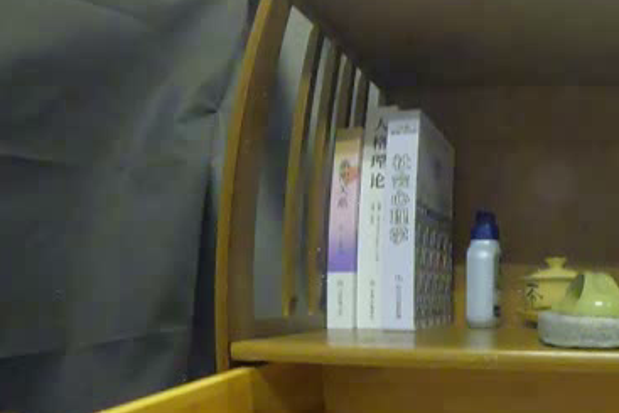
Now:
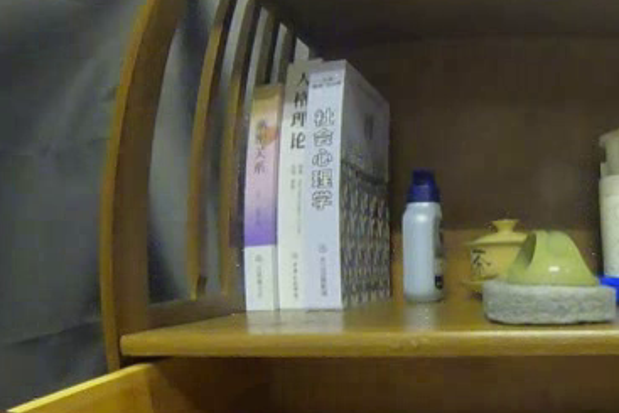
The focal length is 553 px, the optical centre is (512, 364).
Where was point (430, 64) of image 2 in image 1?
[491, 111]
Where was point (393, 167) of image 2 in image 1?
[457, 205]
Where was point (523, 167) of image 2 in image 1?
[573, 206]
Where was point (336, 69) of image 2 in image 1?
[411, 118]
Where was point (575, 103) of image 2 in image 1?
out of view
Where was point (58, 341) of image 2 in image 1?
[131, 346]
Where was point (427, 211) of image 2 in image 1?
[488, 248]
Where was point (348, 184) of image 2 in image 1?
[421, 222]
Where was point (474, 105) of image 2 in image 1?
[530, 150]
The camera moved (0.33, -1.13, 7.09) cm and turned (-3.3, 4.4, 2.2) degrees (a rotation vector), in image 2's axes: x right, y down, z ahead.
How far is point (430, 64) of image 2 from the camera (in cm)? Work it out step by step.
In image 1: (491, 111)
Lens distortion: too large to triangulate
Estimated depth ≈ 55.8 cm
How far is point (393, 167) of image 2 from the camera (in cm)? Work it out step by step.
In image 1: (457, 205)
Lens distortion: too large to triangulate
Estimated depth ≈ 58.5 cm
